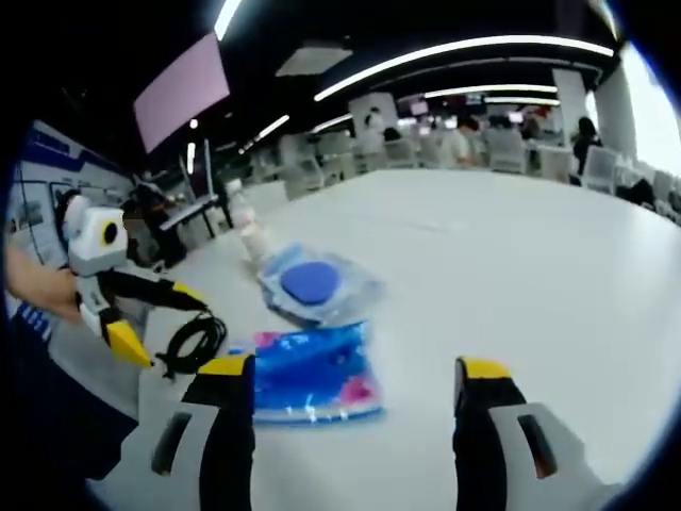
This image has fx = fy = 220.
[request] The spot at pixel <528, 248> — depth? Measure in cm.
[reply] 27.3 centimetres
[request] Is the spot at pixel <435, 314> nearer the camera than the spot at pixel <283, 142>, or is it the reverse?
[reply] the spot at pixel <435, 314>
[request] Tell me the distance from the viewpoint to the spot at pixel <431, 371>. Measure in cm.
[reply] 16.7 centimetres
